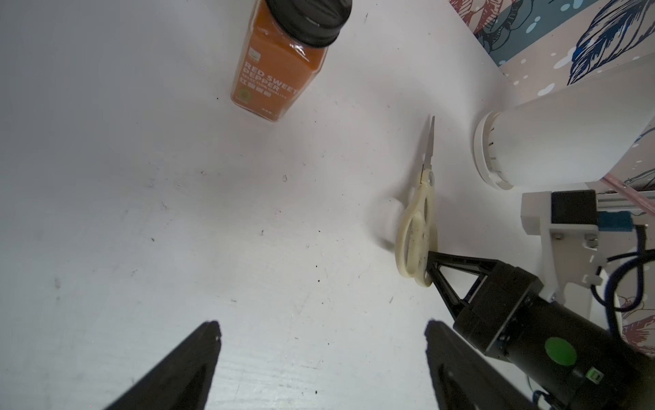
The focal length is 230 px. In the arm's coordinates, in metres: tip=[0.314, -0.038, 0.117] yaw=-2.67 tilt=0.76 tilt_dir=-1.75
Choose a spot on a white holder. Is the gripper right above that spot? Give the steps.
White holder: pixel (566, 141)
Where the gripper would land: (259, 281)
Gap right in the picture ≈ 0.327 m
Gap up in the picture ≈ 0.132 m
Picture right, in the arm's axes = (cos(yaw), sin(yaw)) = (cos(-2.67), sin(-2.67)) = (-0.891, -0.454)
Picture up, in the arm's axes = (-sin(yaw), cos(yaw)) = (0.454, -0.891)
Move = gap right * picture right + gap up * picture up = 0.327 * (-0.891, -0.454) + 0.132 * (0.454, -0.891) = (-0.231, -0.266) m
New position = tip + move = (0.314, -0.038) + (-0.231, -0.266) = (0.083, -0.304) m
Length of the move = sqrt((-0.231)^2 + (-0.266)^2) = 0.352 m
Lined up (within 0.02 m)? 0.352 >= 0.02, so no
